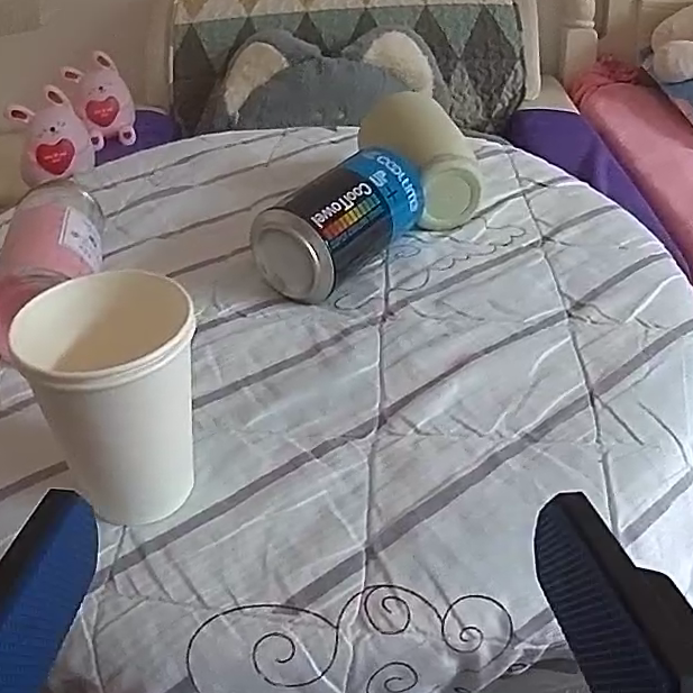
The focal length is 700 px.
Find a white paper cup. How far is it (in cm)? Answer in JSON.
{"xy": [98, 346], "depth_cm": 27.4}
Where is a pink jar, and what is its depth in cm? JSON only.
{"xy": [54, 235], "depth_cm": 38.9}
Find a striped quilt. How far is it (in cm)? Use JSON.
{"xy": [335, 645], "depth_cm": 24.5}
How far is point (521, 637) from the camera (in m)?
0.248
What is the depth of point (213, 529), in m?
0.283
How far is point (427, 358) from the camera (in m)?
0.369
